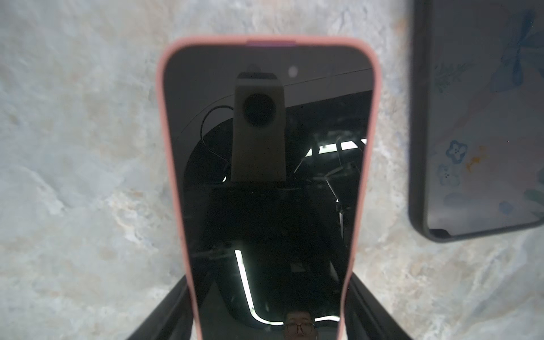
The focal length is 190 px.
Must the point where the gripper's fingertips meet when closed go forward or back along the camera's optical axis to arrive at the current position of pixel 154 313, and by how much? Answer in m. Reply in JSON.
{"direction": "back", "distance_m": 0.026}

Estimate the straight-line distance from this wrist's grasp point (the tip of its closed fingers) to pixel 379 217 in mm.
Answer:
69

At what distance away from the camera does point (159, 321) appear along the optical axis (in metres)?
0.065

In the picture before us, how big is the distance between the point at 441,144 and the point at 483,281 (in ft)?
0.304

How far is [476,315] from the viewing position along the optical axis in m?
0.118

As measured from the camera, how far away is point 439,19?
0.252 ft

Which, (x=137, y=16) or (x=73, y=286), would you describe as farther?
(x=73, y=286)

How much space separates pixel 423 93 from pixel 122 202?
150 millimetres

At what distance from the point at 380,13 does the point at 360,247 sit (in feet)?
0.350

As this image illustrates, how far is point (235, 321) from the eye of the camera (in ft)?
0.290

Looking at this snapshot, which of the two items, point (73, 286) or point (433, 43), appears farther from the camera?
point (73, 286)

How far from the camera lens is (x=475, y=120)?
0.280 feet

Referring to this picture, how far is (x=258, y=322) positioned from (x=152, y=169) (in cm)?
8.5

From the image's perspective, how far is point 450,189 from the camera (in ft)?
0.299

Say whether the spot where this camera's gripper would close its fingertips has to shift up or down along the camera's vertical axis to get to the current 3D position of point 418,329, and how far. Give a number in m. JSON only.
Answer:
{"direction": "down", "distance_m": 0.040}

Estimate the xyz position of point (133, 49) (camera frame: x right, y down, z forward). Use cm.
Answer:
(-5.8, -5.1, 8.2)

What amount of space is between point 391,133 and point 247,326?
0.112 metres

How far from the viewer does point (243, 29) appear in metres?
0.083

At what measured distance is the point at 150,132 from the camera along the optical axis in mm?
89

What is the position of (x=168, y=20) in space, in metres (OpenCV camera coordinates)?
(-0.042, -0.062, 0.081)

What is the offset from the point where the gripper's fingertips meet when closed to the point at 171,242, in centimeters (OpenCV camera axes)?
(-4.9, -1.8, 0.5)

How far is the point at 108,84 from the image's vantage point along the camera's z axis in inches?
3.32

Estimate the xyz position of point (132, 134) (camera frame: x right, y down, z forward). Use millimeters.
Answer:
(-63, -17, 89)

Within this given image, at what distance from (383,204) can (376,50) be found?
7.1cm
